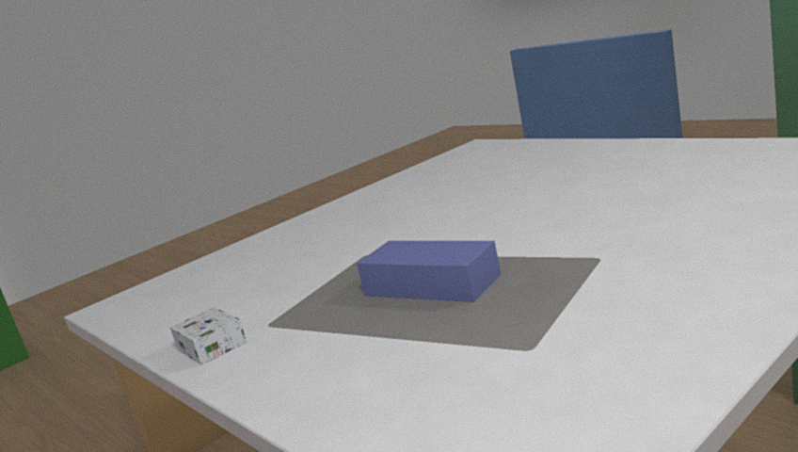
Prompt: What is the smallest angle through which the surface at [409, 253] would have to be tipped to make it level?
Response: 0 degrees

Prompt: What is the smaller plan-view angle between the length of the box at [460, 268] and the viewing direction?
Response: 54 degrees

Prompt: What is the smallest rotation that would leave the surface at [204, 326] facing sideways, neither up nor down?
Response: 90 degrees

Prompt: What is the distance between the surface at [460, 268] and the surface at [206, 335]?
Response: 375mm

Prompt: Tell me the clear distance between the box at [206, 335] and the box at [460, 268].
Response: 195mm

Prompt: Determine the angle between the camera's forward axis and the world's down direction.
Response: 73 degrees

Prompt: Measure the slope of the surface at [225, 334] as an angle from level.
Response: 90 degrees

